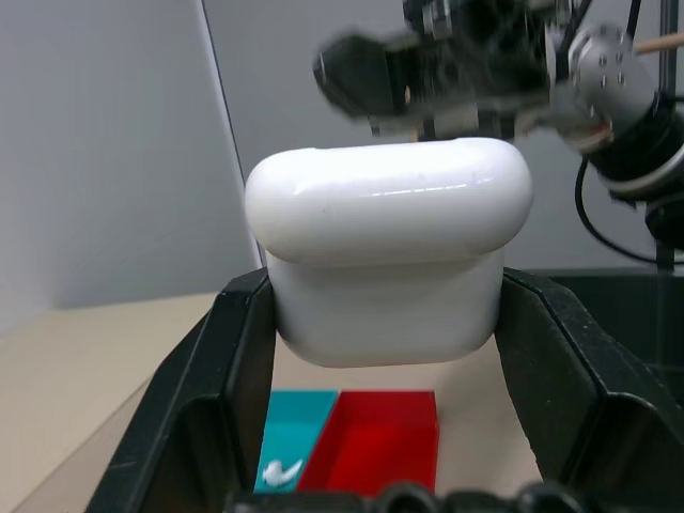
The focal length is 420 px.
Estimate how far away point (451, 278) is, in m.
0.083
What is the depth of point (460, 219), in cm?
7.1
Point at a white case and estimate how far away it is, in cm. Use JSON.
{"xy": [383, 239], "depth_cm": 7.3}
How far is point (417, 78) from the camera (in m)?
0.177
